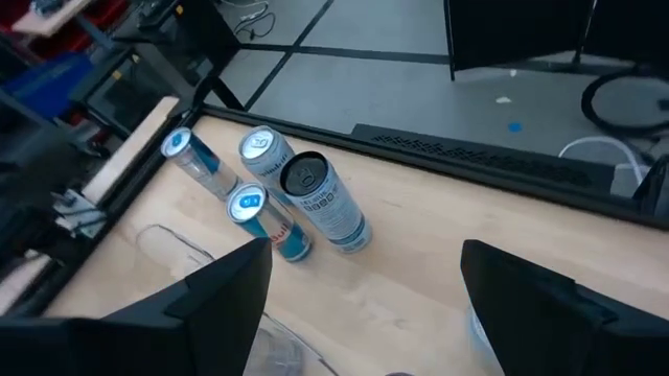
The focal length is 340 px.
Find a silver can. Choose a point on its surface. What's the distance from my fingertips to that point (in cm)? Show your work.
Where the fingertips would meet: pixel (369, 247), depth ≈ 10.9 cm
Silver can: pixel (184, 149), depth ≈ 48.7 cm
Ahead = object depth - fingertip depth = 48.7 - 10.9 = 37.8 cm
Right of the fingertips ≈ -23.0 cm
Down from the fingertips ≈ -7.6 cm
Distance = √(ahead² + right² + down²) = √(37.8² + (-23.0)² + (-7.6)²) = 44.9 cm
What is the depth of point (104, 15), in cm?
313.6
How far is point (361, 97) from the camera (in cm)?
189.5
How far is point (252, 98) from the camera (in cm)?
229.8
